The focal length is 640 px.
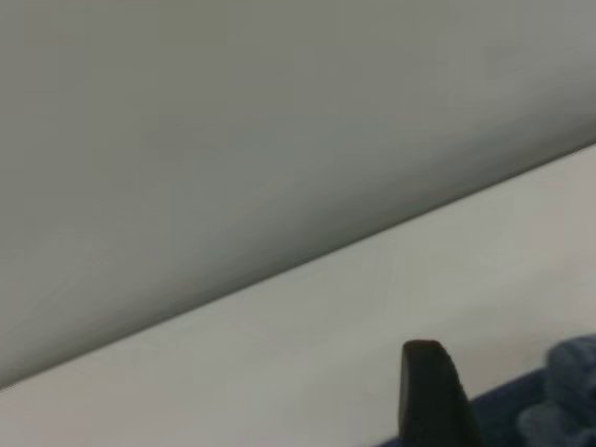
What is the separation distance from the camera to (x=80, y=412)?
566 mm

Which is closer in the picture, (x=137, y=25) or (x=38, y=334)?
(x=137, y=25)

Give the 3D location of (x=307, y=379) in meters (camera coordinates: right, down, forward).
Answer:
(0.008, 0.130, 0.537)

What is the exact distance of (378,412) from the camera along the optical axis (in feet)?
1.64

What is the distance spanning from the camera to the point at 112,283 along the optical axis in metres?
0.62

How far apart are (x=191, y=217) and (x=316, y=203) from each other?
12.9cm

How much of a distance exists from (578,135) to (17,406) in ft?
2.11

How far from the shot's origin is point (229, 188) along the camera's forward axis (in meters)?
0.59

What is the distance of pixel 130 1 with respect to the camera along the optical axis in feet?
1.44

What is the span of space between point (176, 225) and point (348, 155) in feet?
0.58

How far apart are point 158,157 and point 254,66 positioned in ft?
0.36

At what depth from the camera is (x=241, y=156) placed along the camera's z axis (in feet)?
1.87

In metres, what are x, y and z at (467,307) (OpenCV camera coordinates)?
(0.145, 0.072, 0.552)

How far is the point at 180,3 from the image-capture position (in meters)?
0.45

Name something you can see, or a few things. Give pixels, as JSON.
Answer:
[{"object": "denim", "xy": [578, 402]}]

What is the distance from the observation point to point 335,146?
606mm

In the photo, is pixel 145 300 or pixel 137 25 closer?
pixel 137 25
